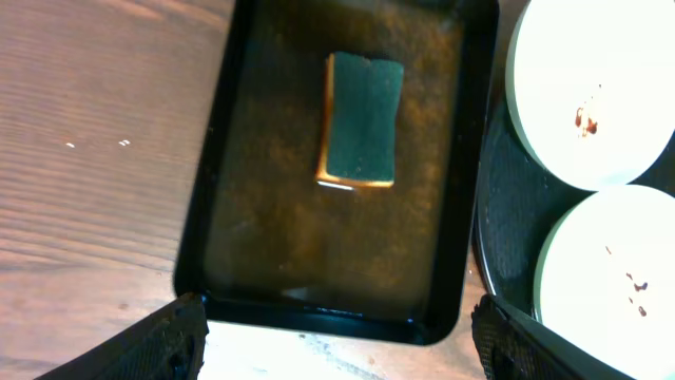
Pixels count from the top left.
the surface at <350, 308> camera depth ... 10.1 inches
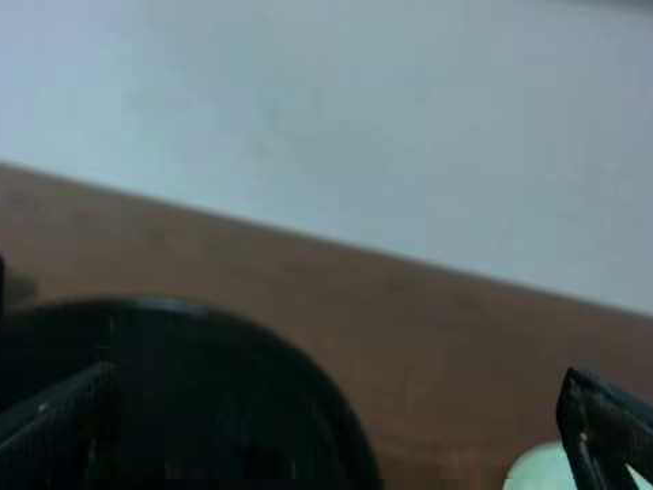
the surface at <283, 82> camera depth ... 23.0 inches
